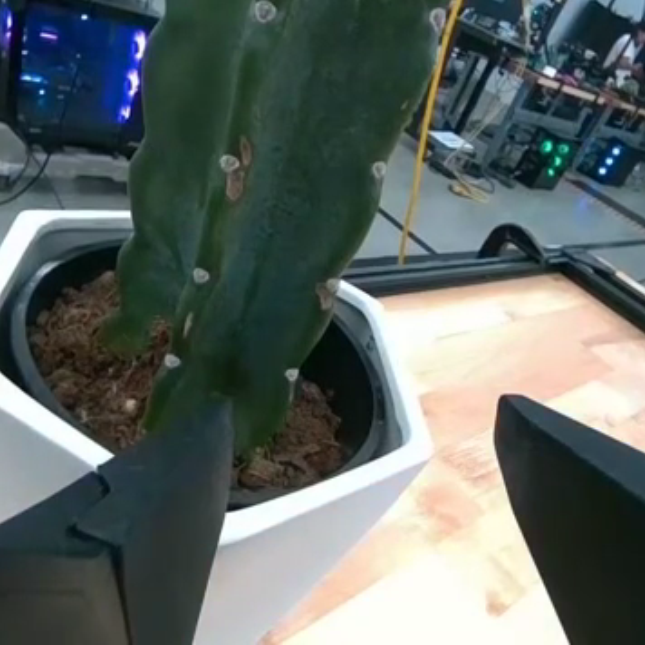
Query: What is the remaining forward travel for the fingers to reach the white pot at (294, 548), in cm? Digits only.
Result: 2.7
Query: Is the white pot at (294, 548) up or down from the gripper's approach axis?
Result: down
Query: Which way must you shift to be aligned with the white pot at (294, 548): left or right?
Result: left
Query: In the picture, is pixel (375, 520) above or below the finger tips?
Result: below
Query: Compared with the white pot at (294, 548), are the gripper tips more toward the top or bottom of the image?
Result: top
